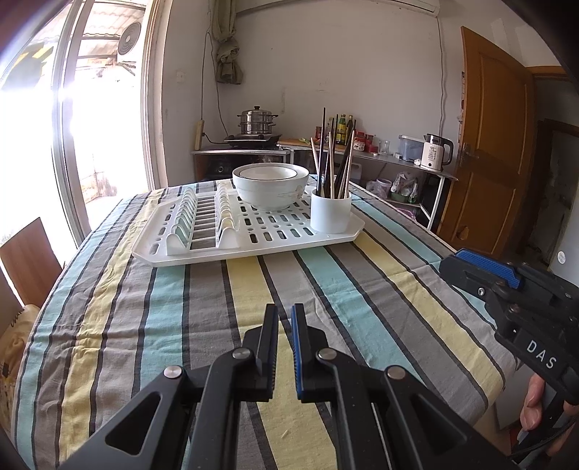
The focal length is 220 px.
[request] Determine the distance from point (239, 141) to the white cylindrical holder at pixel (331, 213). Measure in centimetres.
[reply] Approximately 126.4 centimetres.
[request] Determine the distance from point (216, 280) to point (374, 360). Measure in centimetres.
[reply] Approximately 20.4 centimetres.
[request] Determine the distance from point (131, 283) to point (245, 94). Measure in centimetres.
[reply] Approximately 189.0 centimetres.
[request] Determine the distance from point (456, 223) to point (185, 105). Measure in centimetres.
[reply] Approximately 212.6 centimetres.
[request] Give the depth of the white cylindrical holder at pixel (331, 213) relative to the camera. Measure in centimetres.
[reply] Roughly 34.2 centimetres from the viewpoint.
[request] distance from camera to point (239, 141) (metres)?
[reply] Around 1.329 metres.
